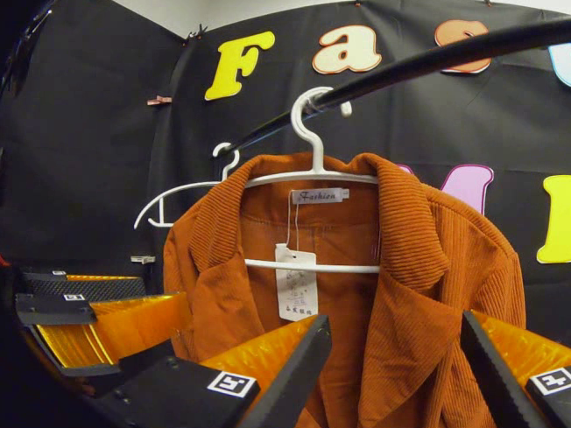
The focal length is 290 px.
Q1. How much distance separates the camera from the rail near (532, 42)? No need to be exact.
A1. roughly 77mm

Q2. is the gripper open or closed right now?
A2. it's open

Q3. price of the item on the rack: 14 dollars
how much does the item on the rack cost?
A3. it costs 14 dollars.

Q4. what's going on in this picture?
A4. a rust-orange corduroy jacket with a paper tag hangs on a white hanger from a black rail, with gripper fingers in front and colorful letters on a black backdrop behind.

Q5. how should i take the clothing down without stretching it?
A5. lift it by the hanger's hook instead of tugging on the fabric.

